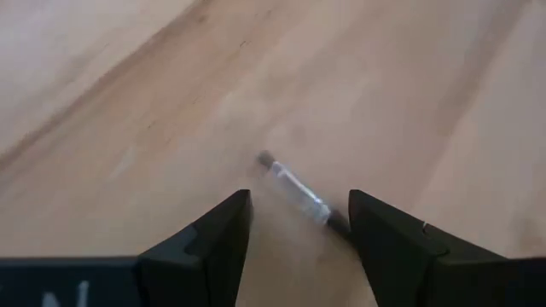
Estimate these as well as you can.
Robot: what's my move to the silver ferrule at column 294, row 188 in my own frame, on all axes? Travel 0.1 inches left, 0.1 inches up and 0.4 inches forward.
